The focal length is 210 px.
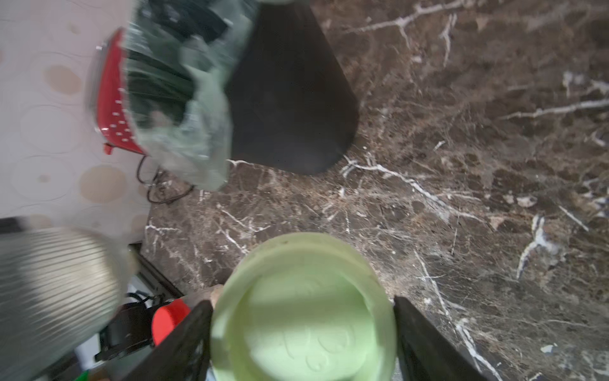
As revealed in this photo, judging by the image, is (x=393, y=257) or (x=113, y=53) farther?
(x=113, y=53)

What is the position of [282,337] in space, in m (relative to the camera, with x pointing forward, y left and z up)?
(0.097, 0.009, -0.063)

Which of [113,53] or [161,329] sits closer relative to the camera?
[161,329]

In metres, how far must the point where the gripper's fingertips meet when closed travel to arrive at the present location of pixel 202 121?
0.123

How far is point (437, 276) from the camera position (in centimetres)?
28.2

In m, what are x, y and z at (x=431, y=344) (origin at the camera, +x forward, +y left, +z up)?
(0.068, -0.041, -0.046)

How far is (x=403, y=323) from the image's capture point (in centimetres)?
8.3

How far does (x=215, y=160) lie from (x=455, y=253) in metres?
0.303

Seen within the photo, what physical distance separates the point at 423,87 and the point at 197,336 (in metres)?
0.369

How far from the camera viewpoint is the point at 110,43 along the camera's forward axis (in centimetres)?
42.3

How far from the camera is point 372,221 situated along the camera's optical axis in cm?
32.9

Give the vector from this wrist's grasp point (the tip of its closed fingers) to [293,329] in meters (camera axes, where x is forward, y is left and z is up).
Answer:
(0.002, 0.005, -0.009)

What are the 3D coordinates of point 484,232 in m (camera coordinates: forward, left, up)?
(0.263, -0.224, -0.050)

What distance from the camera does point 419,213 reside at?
11.78 inches

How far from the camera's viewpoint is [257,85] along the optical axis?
0.158m

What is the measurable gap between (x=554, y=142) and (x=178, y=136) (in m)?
0.386

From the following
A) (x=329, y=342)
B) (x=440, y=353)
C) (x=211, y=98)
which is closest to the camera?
(x=440, y=353)

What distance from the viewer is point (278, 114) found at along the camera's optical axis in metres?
0.194

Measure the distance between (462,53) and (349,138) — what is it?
182 mm

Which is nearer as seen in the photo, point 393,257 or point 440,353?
point 440,353

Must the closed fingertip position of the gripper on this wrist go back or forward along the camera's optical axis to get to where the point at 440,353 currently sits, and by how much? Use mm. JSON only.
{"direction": "back", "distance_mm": 32}

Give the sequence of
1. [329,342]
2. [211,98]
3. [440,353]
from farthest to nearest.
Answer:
[211,98] → [329,342] → [440,353]

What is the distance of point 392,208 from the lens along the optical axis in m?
0.317

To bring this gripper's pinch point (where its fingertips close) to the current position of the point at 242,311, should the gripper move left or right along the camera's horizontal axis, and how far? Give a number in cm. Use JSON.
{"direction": "left", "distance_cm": 2.8}

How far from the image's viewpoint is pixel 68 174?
1.772ft

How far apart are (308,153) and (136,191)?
26.06 inches

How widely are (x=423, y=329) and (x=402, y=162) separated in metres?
0.277
